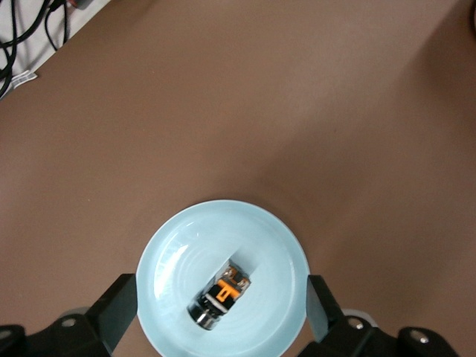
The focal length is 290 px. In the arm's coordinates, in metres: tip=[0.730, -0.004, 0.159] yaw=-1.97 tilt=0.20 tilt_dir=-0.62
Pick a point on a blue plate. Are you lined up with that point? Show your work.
Blue plate: pixel (212, 232)
Where the gripper would land: (225, 253)
Error right in the image ≈ -0.013 m
Error up in the image ≈ 0.024 m
Image right, in the arm's axes = (cos(yaw), sin(yaw)) = (cos(-1.97), sin(-1.97)) = (-0.389, -0.921)
Image up, in the arm's axes = (-sin(yaw), cos(yaw)) = (0.921, -0.389)
Move = error right · image right + error up · image up = -0.013 · (-0.389, -0.921) + 0.024 · (0.921, -0.389) = (0.027, 0.003) m
Target = tip + move = (0.730, -0.004) + (0.027, 0.003) = (0.757, -0.001) m
Length of the move = √(0.027² + 0.003²) = 0.027 m
Lined up (within 0.02 m)? 0.027 ≥ 0.02, so no
